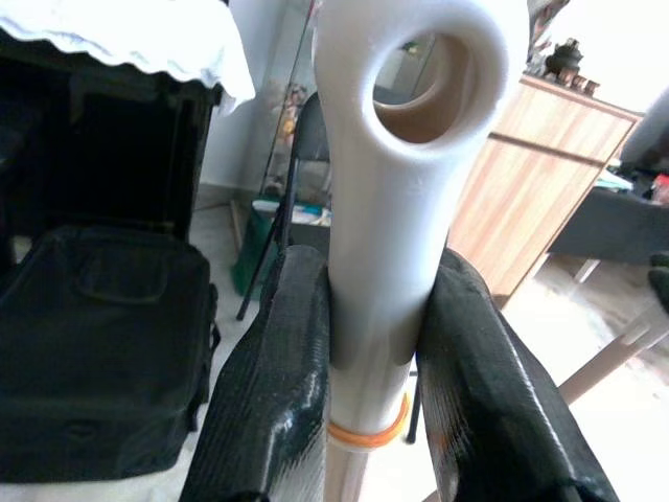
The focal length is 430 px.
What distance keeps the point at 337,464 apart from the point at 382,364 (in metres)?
0.051

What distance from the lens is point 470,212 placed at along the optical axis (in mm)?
1313

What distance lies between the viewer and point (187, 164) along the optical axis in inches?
38.70

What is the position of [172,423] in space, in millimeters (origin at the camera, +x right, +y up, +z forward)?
(-293, -300, 755)

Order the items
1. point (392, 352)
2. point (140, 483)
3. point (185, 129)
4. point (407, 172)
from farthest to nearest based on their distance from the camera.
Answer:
1. point (185, 129)
2. point (140, 483)
3. point (392, 352)
4. point (407, 172)

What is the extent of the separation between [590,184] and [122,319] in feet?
4.719

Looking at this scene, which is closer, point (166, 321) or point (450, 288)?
point (450, 288)

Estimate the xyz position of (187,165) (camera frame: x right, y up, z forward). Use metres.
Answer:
(-0.348, 0.212, 0.984)

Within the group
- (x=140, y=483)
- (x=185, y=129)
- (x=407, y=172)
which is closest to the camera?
(x=407, y=172)

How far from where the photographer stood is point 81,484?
778mm

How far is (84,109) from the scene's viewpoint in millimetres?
897

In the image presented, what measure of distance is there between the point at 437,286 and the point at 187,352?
808mm

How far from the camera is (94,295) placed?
0.835 metres

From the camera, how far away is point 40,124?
34.09 inches

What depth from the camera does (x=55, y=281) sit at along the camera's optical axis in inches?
32.69

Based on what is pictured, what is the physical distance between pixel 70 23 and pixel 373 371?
81.4 centimetres

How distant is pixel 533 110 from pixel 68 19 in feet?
3.583

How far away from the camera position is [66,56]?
2.247 ft

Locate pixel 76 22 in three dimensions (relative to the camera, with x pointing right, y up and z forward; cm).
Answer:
(-41.2, 37.2, 66.2)

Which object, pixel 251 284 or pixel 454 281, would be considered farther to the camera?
pixel 251 284

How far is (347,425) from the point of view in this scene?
0.352 feet

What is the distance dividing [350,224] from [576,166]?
1503 mm

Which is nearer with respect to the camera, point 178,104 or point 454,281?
point 454,281
